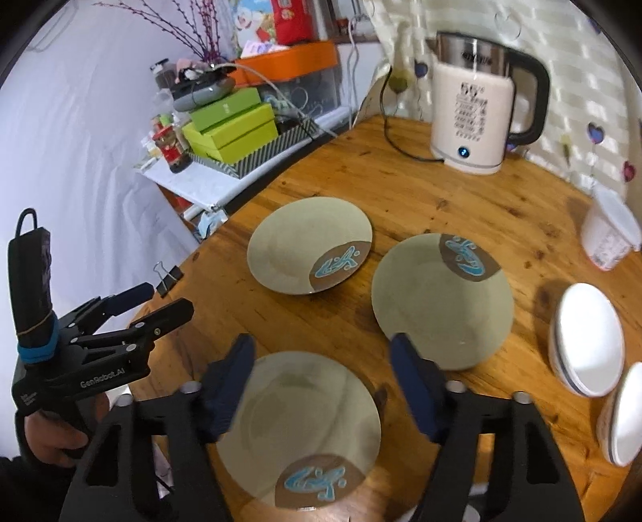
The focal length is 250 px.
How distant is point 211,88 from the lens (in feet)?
1.216

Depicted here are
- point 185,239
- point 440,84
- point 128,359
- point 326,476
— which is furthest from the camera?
point 185,239

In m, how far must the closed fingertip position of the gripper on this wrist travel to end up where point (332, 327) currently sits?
0.112

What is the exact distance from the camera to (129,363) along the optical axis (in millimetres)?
101

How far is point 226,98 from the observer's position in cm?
39.4

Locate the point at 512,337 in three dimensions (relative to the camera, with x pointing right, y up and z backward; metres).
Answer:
(0.195, -0.066, -0.188)

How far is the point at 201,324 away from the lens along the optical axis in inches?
10.68

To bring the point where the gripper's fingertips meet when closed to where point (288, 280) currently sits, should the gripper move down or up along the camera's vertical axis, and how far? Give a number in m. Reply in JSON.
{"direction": "up", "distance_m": 0.027}

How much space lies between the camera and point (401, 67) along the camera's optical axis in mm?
402

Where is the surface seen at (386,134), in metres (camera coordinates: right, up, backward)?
(0.137, 0.288, -0.447)

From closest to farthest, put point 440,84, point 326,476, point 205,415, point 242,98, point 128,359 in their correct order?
point 205,415, point 128,359, point 326,476, point 440,84, point 242,98

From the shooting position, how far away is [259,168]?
462 millimetres

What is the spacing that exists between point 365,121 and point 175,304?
56.1cm

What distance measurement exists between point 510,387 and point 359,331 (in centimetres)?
16.6

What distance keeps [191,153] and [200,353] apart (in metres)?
0.554

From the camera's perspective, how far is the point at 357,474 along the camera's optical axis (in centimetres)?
14.6

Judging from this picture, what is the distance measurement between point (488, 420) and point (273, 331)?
0.723ft

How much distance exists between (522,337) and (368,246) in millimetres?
198

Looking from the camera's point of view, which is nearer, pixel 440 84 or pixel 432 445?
pixel 432 445

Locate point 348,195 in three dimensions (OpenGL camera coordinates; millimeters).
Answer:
(41, 111, -347)

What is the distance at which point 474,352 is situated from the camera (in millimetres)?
179

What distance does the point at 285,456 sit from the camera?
171 millimetres

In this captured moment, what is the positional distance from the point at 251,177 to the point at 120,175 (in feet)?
2.501

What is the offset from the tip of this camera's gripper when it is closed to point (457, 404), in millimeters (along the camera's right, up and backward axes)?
(44, -7, 66)

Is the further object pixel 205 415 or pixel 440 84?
pixel 440 84

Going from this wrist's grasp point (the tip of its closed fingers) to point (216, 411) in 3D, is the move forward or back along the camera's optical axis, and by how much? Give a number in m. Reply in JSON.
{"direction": "back", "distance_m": 0.063}

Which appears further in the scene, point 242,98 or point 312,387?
point 242,98
